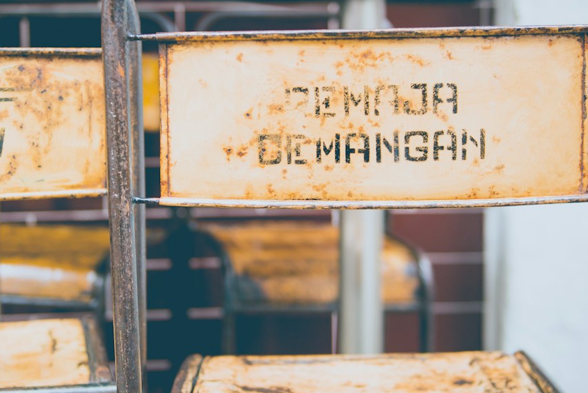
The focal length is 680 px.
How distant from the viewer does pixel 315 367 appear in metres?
0.91

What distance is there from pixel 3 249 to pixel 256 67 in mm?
994

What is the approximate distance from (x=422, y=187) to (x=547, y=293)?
1.07m

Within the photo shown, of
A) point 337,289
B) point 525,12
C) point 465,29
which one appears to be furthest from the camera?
point 525,12

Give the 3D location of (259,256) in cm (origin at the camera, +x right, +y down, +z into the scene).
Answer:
(-7, 12, 141)

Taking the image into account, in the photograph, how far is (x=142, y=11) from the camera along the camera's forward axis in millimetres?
1617

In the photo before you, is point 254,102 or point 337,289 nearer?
point 254,102

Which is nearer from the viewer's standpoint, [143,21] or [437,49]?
[437,49]

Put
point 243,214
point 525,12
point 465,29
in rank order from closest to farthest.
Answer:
point 465,29 → point 525,12 → point 243,214

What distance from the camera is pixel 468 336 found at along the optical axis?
1.92 meters

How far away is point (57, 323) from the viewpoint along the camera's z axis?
102 cm

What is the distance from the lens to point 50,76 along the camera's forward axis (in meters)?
0.69

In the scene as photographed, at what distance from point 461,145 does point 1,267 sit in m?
1.01

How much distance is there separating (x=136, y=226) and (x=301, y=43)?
317 millimetres

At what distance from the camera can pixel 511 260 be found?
1.61m

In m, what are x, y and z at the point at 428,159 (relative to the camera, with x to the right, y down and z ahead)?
(0.12, -0.03, 0.65)

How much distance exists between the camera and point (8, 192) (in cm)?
70

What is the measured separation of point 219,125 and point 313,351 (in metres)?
1.39

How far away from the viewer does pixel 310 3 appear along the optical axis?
161 centimetres

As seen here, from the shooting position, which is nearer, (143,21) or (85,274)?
(85,274)

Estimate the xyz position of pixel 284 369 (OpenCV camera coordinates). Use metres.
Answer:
(-0.01, 0.23, 0.91)

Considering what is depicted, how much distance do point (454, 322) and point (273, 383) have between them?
115 centimetres

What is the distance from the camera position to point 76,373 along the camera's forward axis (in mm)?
845
